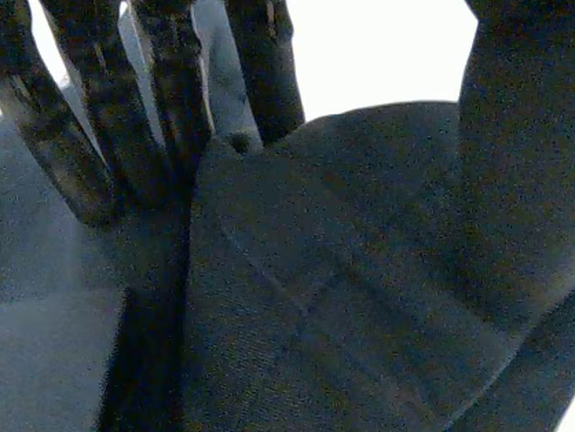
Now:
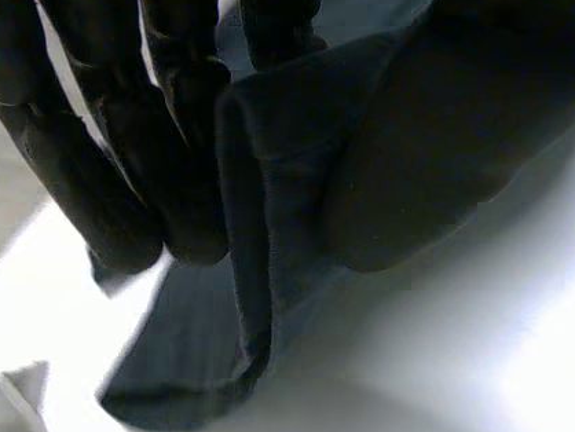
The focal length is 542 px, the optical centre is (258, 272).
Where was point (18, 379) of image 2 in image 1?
out of view
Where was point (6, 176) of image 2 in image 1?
out of view
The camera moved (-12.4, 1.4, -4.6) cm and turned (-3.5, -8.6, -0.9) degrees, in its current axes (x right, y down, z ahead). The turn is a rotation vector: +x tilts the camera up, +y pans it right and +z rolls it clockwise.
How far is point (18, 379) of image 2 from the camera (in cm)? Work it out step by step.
Same point in image 1: out of view, so can't triangulate
Depth by eye ~ 39.5 cm
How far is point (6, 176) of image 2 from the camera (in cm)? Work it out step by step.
Same point in image 1: out of view, so can't triangulate
Depth by eye ~ 65.0 cm
